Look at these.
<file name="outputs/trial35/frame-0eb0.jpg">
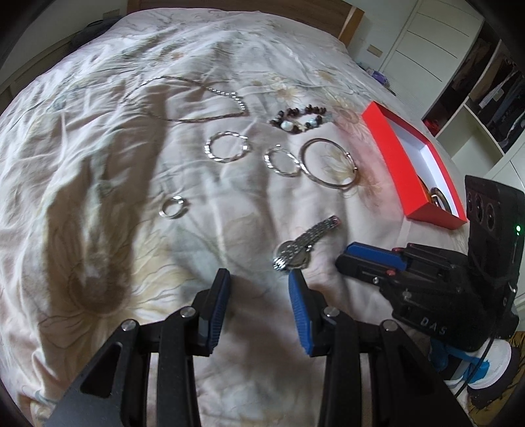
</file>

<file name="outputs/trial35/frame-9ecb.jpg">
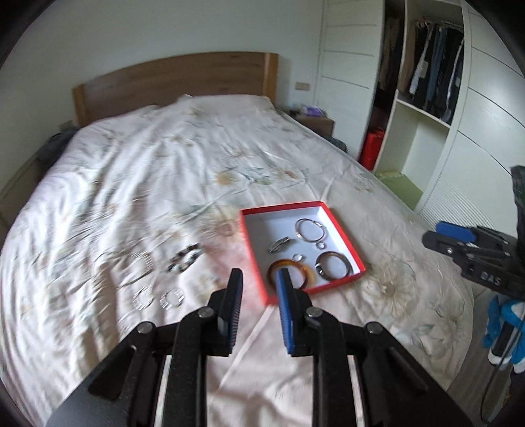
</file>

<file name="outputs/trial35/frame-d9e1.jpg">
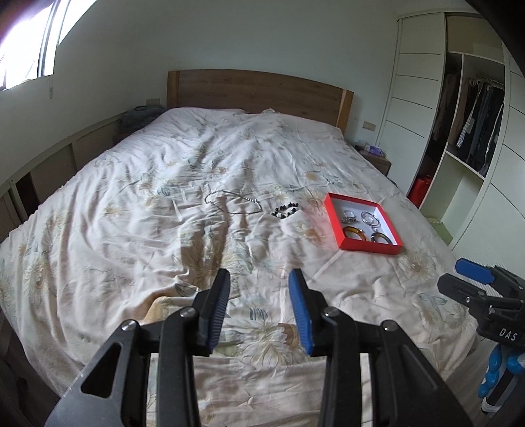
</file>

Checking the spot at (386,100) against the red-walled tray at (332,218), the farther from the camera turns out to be the spot at (386,100).
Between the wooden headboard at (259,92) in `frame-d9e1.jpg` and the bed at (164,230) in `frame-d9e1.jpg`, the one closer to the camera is the bed.
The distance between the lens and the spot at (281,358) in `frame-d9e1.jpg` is 24.1 cm.
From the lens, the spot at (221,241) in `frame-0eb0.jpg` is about 13.8 cm away.
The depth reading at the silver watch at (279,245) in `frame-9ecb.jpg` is 41.1 cm.
